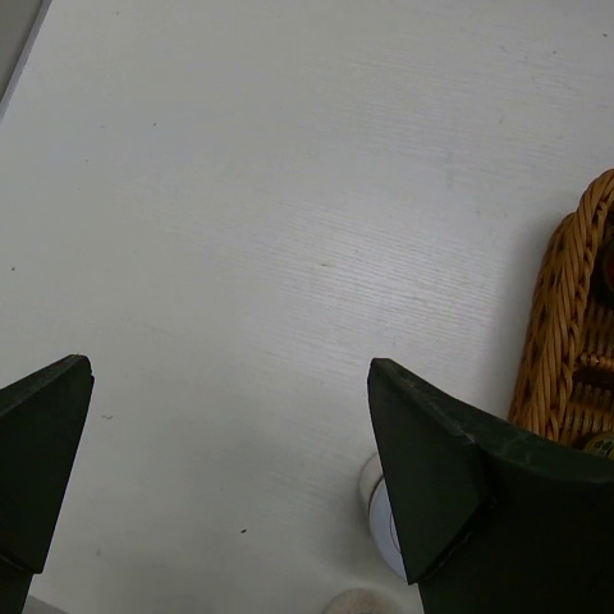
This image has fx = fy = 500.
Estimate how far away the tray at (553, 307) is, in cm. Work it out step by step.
Physical size ≈ 15.4 cm
Opposite edges: (587, 188), (587, 432)
Apparent size = 432 − 188 = 244 px
Distance from the camera = focal length × physical size ÷ apparent size = 500 × 15.4 ÷ 244 = 31.6 cm
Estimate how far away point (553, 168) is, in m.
0.357
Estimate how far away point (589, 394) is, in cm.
32.2
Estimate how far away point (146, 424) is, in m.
0.368
